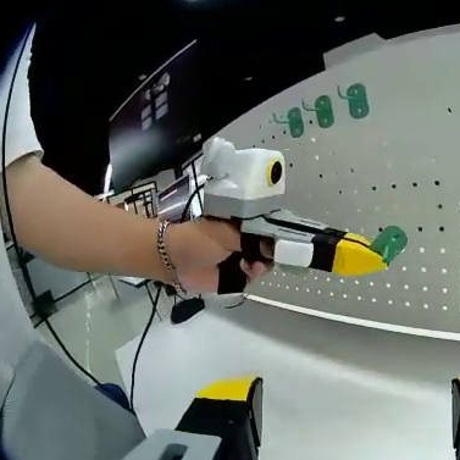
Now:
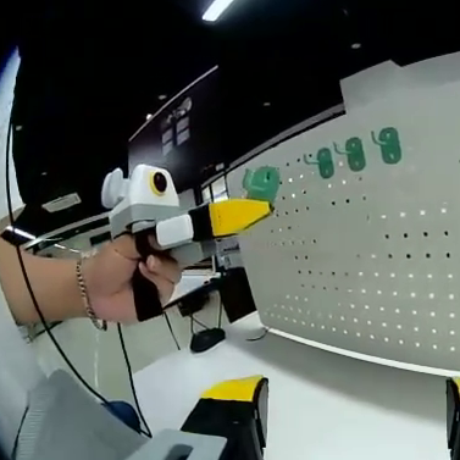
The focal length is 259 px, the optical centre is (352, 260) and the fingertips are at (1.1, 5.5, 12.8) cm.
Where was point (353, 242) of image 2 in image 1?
[323, 200]
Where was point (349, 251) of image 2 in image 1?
[321, 209]
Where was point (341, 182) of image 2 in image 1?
[310, 140]
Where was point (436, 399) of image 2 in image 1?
[425, 362]
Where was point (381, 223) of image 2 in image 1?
[349, 178]
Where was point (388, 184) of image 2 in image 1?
[356, 139]
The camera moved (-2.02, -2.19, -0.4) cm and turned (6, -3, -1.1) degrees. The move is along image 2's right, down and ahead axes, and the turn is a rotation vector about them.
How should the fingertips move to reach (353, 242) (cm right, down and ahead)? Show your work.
In image 1: (323, 200)
Lens distortion: too large to triangulate
Depth ≈ 35.7 cm
Right of the camera = (x - centre x) * depth / focal length = (353 - 352) * 35.7 / 259 = 0.1 cm
Down from the camera = (y - centre y) * depth / focal length = (242 - 260) * 35.7 / 259 = -2.5 cm
Offset = (right, down, depth) - fingertips = (0.1, -2.5, 35.7) - (1.1, 5.5, 12.8) = (-1.0, -8.0, 22.9) cm
Between the fingers? no
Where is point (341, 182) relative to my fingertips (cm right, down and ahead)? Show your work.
In image 1: (310, 140)
Lens distortion: too large to triangulate
Depth ≈ 33.9 cm
Right of the camera ≈ -1.6 cm
Down from the camera ≈ -10.5 cm
Offset = (right, down, depth) - fingertips = (-1.6, -10.5, 33.9) - (1.1, 5.5, 12.8) = (-2.7, -16.0, 21.1) cm
Between the fingers? no
